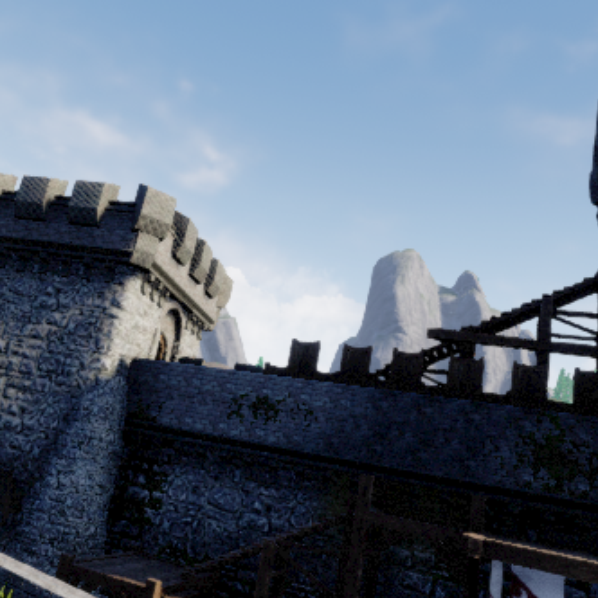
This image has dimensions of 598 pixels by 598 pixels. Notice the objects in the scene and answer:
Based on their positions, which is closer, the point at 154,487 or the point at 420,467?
the point at 420,467

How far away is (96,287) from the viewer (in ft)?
75.7

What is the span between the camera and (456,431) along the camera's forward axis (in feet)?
62.6

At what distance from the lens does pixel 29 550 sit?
1947cm

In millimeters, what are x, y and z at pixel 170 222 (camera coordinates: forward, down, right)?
(23352, -3114, -5350)

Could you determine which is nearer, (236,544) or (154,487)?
(236,544)

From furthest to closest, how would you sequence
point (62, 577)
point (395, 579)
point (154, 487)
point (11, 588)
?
point (154, 487)
point (395, 579)
point (62, 577)
point (11, 588)

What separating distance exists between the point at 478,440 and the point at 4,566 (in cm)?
1429

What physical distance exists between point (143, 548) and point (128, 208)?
1309cm

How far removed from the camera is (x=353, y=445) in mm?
19874

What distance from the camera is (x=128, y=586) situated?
15.5m

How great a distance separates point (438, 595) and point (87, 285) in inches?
671

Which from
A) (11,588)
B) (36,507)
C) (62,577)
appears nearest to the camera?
(11,588)

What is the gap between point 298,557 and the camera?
19.7 meters

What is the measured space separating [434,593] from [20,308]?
18.7 meters

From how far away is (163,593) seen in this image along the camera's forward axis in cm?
1571

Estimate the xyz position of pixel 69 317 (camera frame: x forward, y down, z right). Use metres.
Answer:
(22.79, 0.78, -9.35)

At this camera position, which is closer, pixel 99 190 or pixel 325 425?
pixel 325 425

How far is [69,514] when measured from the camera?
19789 mm

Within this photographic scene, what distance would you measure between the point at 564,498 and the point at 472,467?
267 cm

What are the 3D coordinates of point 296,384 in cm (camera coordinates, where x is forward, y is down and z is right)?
(2118, 316, -18)

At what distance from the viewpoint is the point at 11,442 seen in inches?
847

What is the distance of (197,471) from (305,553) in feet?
16.7
